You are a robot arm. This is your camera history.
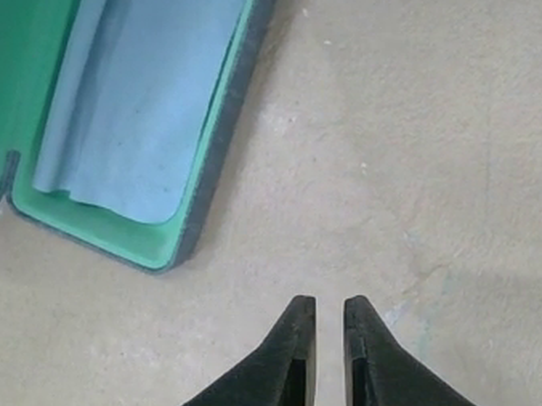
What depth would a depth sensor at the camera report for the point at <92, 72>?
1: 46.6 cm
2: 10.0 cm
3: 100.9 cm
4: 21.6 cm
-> 4
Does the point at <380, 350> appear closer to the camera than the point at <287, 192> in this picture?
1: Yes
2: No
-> 1
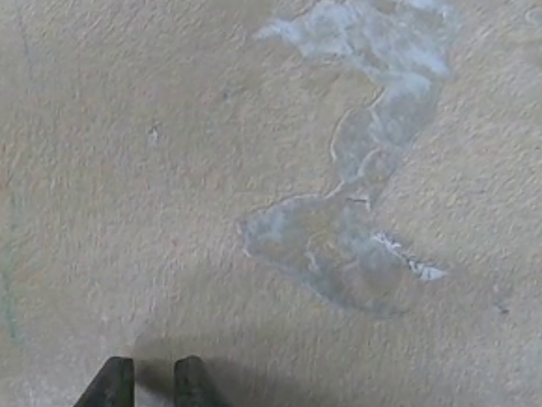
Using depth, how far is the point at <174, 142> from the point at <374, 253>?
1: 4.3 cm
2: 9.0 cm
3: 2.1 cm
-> 1
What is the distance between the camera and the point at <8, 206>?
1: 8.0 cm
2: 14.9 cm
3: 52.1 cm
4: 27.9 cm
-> 2
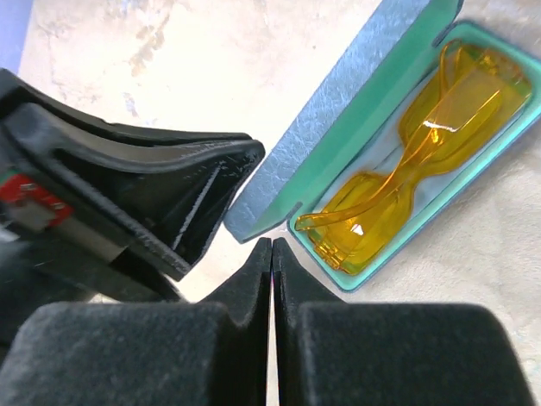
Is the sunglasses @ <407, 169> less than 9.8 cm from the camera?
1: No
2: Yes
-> 1
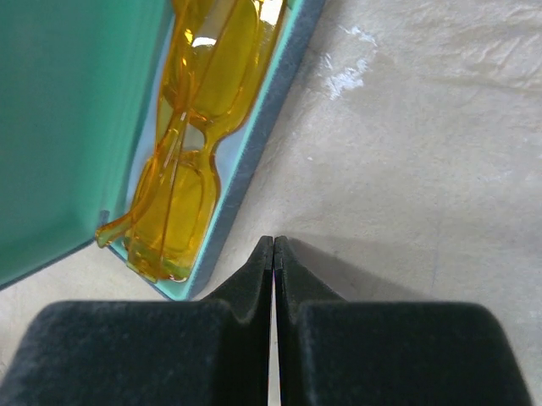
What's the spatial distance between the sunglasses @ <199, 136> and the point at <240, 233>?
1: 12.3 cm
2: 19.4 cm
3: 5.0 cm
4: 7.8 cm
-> 3
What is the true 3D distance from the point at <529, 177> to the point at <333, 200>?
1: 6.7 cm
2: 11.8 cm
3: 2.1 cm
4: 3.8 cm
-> 1
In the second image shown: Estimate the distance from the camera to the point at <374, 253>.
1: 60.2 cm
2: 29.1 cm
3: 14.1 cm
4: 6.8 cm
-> 3
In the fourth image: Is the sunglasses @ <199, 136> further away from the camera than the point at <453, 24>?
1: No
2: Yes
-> 2
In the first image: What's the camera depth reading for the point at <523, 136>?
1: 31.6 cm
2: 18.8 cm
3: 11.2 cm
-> 2
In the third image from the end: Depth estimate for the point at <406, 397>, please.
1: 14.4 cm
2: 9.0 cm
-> 1
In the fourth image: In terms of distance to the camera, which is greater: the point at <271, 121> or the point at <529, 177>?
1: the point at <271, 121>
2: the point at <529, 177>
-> 1
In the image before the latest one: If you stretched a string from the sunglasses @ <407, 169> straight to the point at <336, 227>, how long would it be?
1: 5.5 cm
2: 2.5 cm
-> 1
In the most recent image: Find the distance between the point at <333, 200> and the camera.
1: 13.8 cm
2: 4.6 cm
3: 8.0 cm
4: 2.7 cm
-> 1
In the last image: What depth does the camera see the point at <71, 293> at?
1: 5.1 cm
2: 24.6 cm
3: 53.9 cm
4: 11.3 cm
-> 2
